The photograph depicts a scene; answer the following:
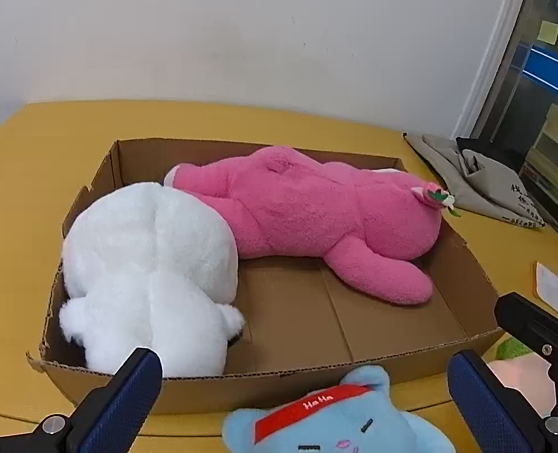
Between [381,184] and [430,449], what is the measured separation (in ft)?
0.986

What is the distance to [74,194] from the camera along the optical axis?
466mm

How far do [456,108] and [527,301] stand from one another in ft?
3.320

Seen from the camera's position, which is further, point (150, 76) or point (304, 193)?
point (150, 76)

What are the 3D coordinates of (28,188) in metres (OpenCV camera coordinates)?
(-0.414, -0.070, 0.456)

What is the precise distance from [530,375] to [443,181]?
1.932 feet

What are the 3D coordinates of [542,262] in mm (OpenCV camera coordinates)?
(548, 67, 564)

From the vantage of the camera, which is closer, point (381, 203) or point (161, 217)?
point (161, 217)

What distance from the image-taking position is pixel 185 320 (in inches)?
8.91

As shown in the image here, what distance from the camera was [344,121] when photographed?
3.021ft

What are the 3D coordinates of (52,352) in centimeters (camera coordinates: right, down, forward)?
(-16.9, 8.9, 20.1)

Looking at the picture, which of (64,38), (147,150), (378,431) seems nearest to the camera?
(378,431)

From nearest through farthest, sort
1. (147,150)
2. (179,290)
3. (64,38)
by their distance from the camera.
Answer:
1. (179,290)
2. (147,150)
3. (64,38)

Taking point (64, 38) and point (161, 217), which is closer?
point (161, 217)

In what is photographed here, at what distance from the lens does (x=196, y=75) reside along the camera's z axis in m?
0.794

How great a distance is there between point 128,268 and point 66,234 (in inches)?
3.76

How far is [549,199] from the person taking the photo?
0.756 meters

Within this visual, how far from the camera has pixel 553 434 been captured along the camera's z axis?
5.0 cm

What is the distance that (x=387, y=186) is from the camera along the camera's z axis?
40.2 centimetres

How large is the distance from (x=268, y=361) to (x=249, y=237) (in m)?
0.136

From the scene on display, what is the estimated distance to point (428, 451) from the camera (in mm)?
206

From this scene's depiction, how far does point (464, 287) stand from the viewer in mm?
384

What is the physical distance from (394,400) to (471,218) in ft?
1.580
